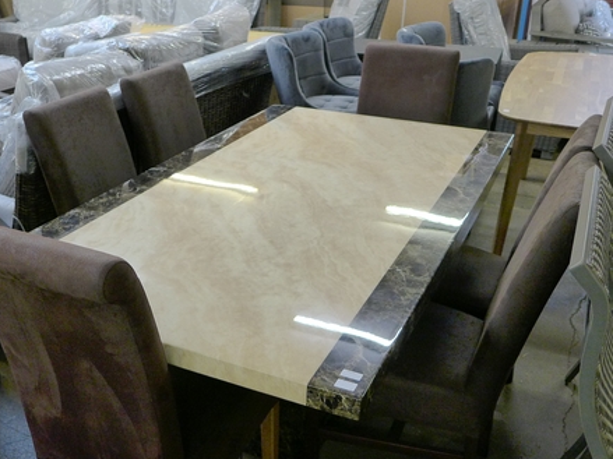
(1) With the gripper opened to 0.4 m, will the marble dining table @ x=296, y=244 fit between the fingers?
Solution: no
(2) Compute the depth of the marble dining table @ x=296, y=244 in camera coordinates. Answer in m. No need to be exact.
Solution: ~2.8 m
